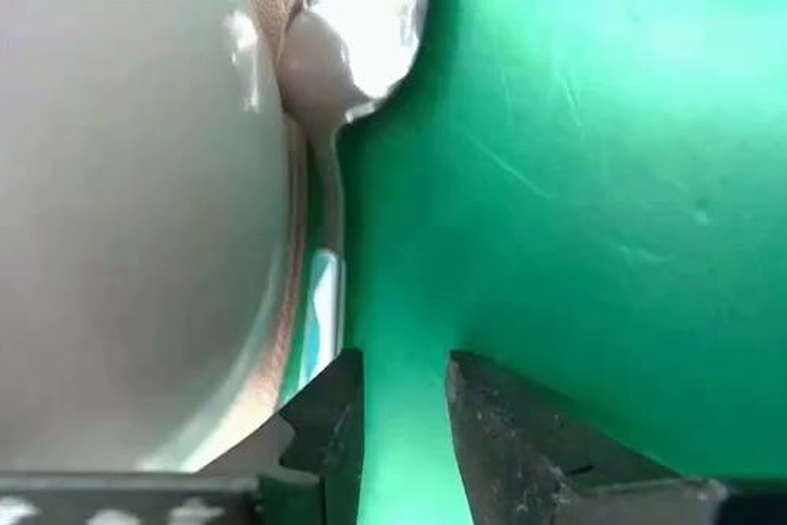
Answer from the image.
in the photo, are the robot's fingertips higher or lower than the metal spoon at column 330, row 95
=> lower
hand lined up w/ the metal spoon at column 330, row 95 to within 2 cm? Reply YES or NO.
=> NO
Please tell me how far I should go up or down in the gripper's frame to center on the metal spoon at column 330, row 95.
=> up by 5.6 cm
